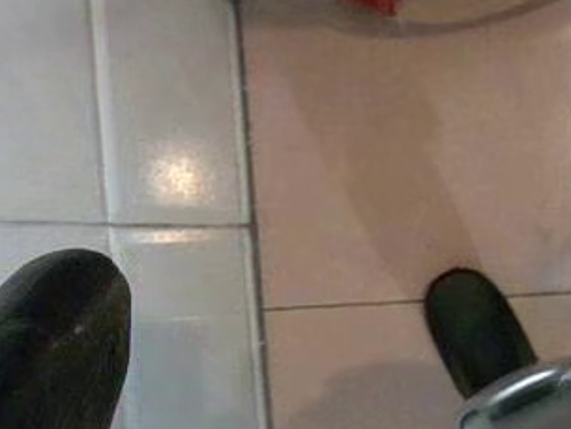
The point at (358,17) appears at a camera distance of 64.6 centimetres.
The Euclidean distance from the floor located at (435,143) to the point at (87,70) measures 33.3 centimetres.
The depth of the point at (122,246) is 41.5 centimetres.
